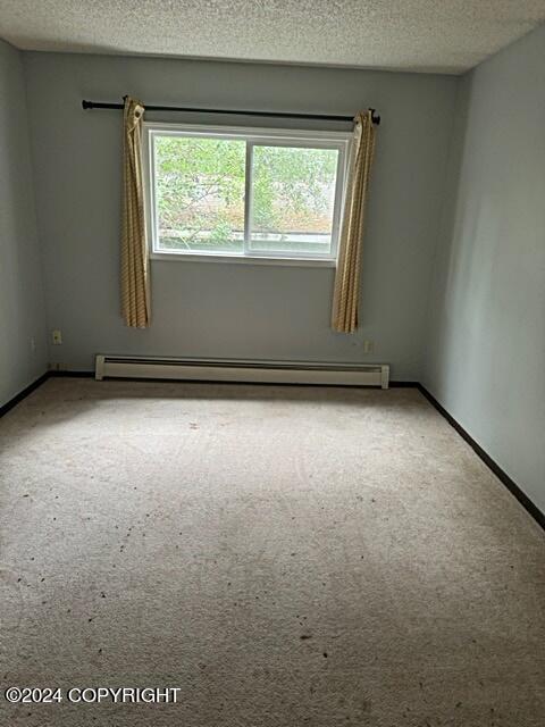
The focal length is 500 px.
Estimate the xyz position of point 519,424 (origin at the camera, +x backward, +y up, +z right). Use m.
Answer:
(-2.70, -0.33, 1.34)

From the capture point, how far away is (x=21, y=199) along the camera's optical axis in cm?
364

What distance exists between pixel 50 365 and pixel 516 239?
3.60 metres

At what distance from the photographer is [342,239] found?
3906mm

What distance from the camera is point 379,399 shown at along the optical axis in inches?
159

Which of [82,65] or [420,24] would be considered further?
[82,65]

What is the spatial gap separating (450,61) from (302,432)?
2667 millimetres

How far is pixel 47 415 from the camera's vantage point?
3455 mm

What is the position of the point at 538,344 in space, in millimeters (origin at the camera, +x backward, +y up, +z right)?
(-2545, 96, 1363)

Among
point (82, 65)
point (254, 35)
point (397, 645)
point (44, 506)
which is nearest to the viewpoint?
point (397, 645)

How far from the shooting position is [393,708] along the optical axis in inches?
58.5

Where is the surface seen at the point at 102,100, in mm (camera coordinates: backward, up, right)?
(-3646, 1928, -1245)

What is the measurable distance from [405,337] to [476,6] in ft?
7.86

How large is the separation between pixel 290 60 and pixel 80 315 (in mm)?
2499

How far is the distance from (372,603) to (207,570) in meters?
0.66

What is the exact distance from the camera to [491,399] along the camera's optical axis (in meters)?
3.04

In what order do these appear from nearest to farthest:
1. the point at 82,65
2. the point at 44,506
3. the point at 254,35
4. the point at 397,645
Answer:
the point at 397,645 → the point at 44,506 → the point at 254,35 → the point at 82,65

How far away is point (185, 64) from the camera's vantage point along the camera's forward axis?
3.58 m

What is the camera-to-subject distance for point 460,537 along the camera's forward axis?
231 cm

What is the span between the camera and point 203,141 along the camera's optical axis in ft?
12.5

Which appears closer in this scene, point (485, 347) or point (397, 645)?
point (397, 645)

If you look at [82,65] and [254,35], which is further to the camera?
[82,65]

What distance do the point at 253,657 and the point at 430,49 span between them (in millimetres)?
3418
